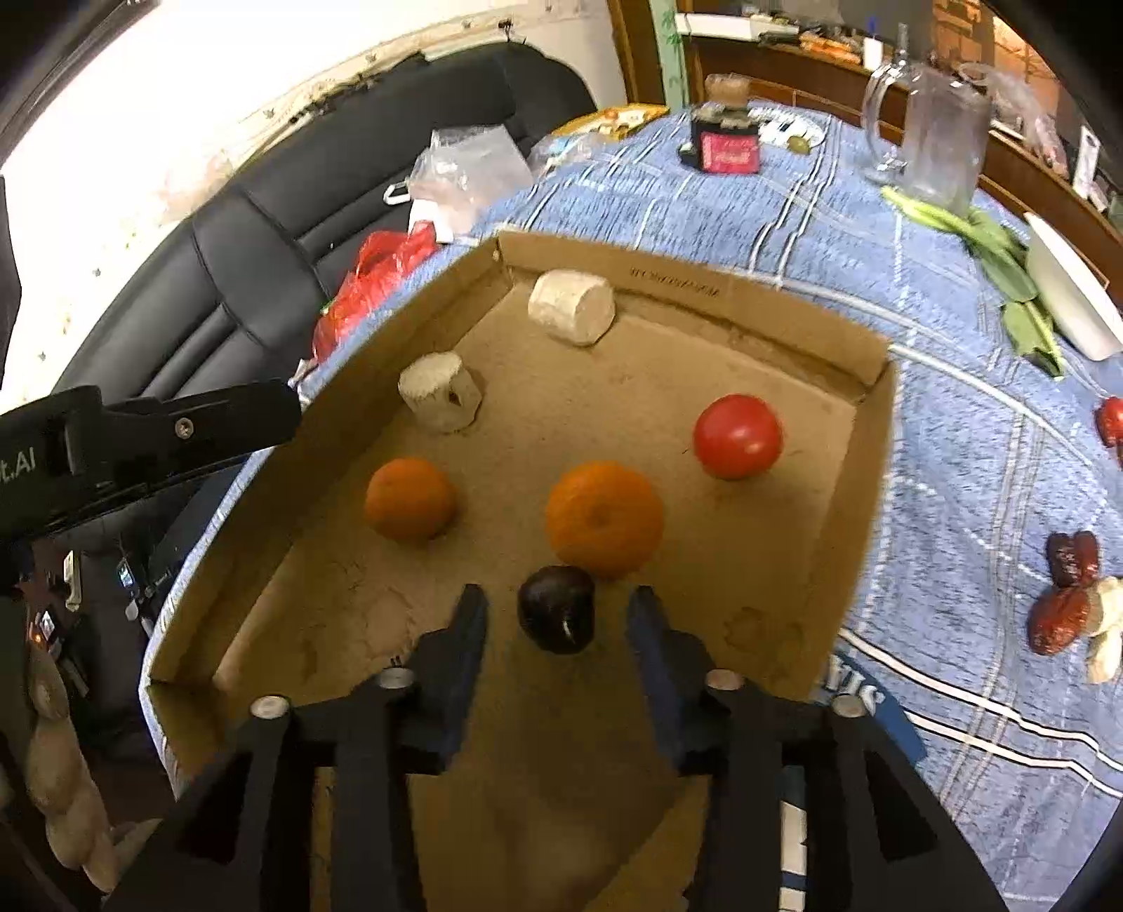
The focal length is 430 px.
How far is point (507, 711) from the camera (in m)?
0.127
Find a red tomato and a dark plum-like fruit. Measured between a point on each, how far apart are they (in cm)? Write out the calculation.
Red tomato: pixel (735, 436), depth ≈ 13.3 cm
Dark plum-like fruit: pixel (558, 610), depth ≈ 12.0 cm
Offset in the image plane ≈ 7.8 cm
Depth offset = 13.3 - 12.0 = 1.3 cm
Total distance = sqrt(offset in the image plane^2 + depth offset^2) = sqrt(7.8^2 + 1.3^2) = 7.9 cm
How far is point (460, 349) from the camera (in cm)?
21.2
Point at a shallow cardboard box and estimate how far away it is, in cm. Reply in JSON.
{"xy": [686, 285], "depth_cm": 16.6}
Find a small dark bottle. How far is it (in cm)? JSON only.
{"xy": [726, 144], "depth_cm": 23.2}
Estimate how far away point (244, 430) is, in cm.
8.9
